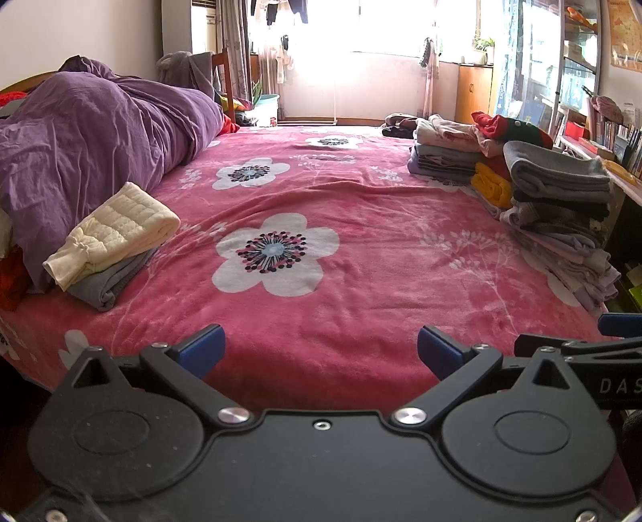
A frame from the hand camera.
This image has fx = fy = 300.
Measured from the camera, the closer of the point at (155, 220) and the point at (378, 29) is the point at (155, 220).
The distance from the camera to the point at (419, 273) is 0.470 m.
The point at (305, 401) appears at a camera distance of 0.314 m.
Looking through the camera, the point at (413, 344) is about 0.358 m away.
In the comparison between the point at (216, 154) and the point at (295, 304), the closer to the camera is the point at (295, 304).
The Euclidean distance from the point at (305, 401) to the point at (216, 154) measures 0.927 m.
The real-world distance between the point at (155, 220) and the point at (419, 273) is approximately 0.470 m.
